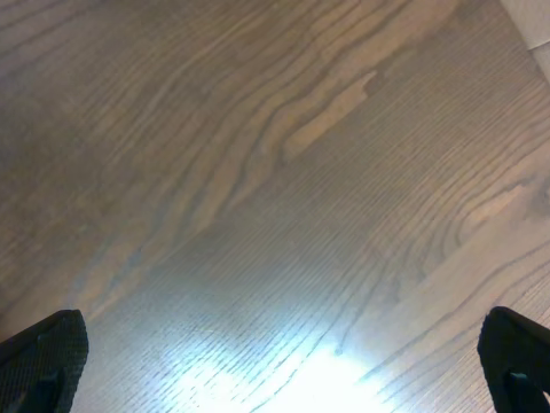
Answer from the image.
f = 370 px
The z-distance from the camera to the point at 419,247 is 37.2 cm.
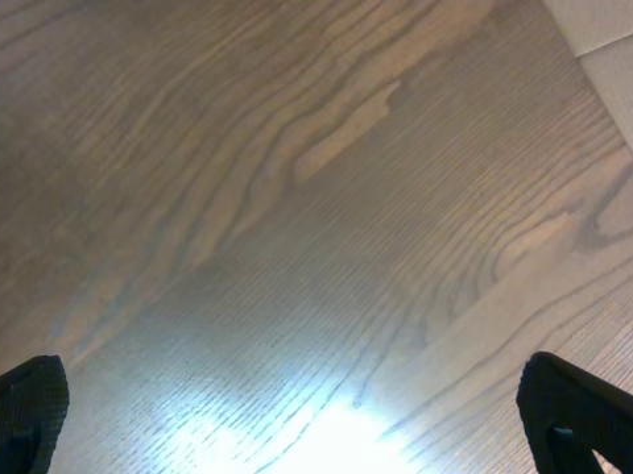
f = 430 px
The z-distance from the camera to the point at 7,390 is 7.0 cm.
